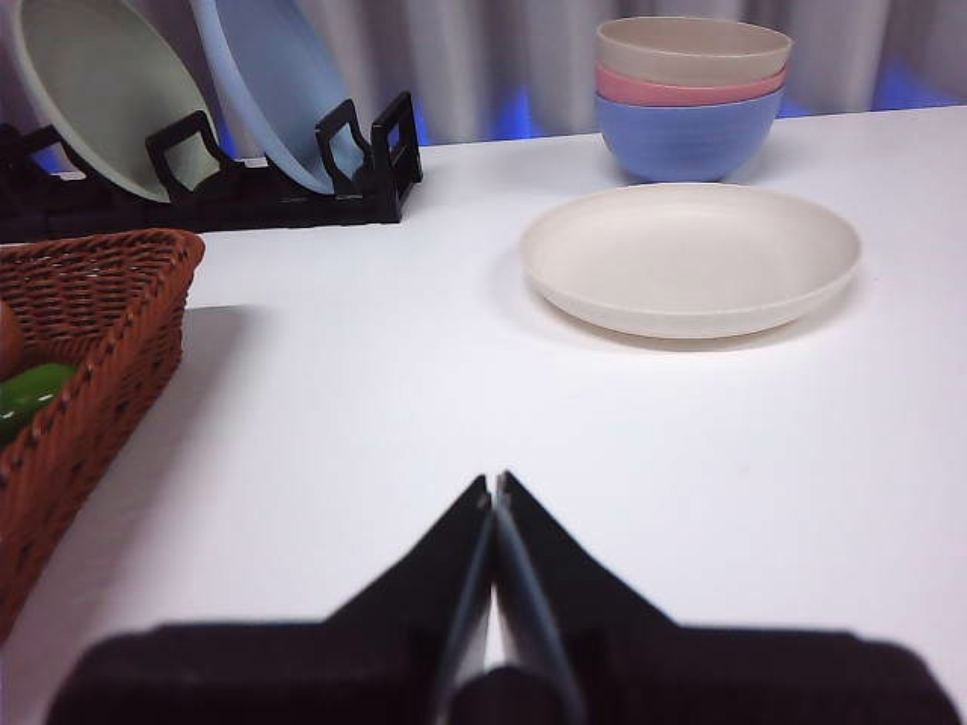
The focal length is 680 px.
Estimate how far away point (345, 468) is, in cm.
30.5
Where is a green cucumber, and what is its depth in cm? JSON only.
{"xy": [29, 394], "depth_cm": 29.9}
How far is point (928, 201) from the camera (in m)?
0.50
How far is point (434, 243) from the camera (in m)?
0.52
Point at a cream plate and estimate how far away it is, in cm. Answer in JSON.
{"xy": [692, 259], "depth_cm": 44.0}
